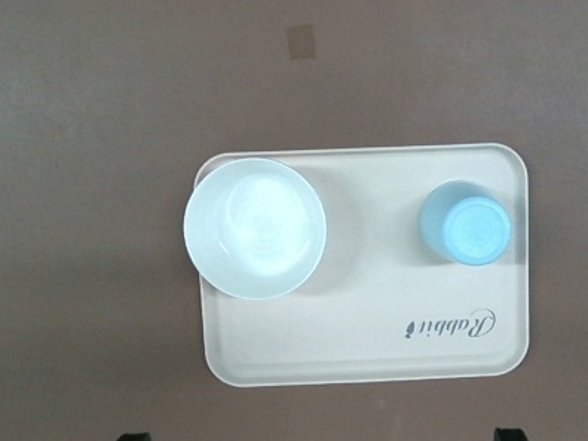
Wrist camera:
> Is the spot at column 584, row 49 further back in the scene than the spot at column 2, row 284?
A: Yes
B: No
B
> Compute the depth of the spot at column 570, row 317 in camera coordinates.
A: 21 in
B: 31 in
A
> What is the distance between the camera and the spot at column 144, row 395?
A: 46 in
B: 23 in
B
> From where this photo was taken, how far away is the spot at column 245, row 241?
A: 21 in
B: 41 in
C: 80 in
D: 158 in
A
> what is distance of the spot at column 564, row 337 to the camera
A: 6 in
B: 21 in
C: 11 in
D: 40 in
B
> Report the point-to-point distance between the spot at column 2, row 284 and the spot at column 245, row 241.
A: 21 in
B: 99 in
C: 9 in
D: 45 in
C
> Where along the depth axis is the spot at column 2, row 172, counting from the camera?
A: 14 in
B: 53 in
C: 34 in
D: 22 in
D
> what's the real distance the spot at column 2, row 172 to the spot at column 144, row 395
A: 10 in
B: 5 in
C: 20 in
A
